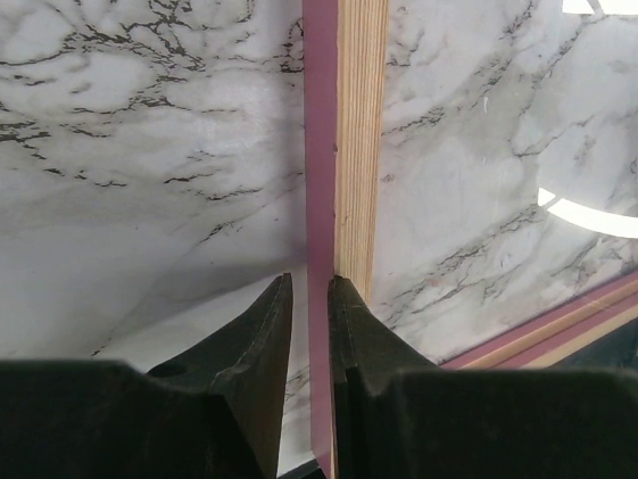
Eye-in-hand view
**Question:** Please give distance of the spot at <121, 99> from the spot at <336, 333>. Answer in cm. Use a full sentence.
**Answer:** The vector from the spot at <121, 99> to the spot at <336, 333> has a length of 7.8 cm.

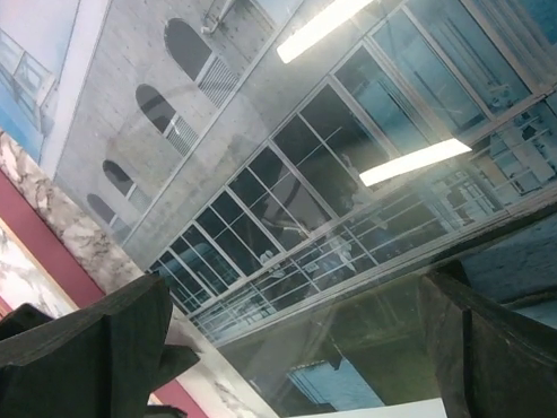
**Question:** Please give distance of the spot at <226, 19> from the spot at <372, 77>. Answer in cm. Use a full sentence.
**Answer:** The vector from the spot at <226, 19> to the spot at <372, 77> has a length of 5.0 cm.

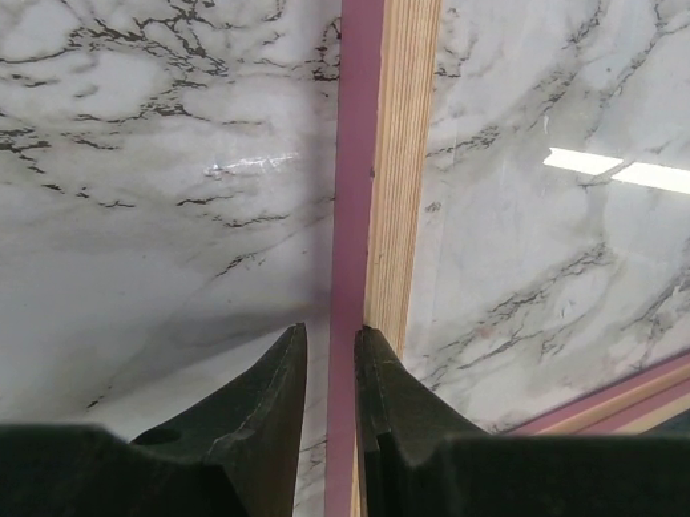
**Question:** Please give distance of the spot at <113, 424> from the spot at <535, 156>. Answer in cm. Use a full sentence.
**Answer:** The vector from the spot at <113, 424> to the spot at <535, 156> has a length of 16.0 cm.

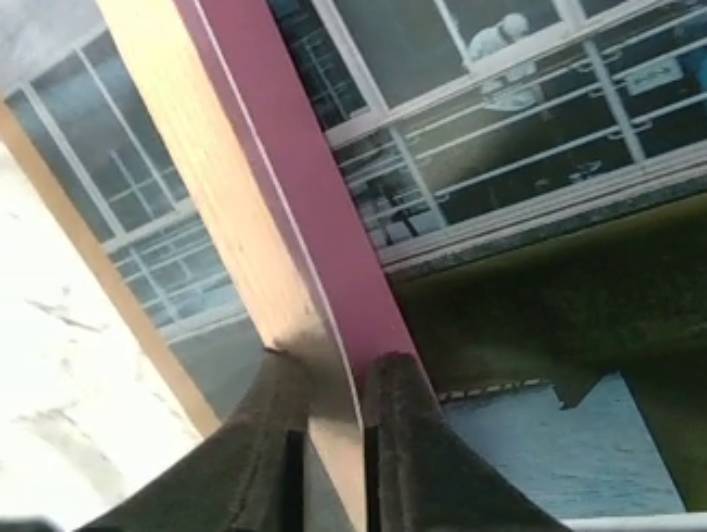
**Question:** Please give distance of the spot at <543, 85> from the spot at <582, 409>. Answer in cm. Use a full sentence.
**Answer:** The vector from the spot at <543, 85> to the spot at <582, 409> has a length of 5.9 cm.

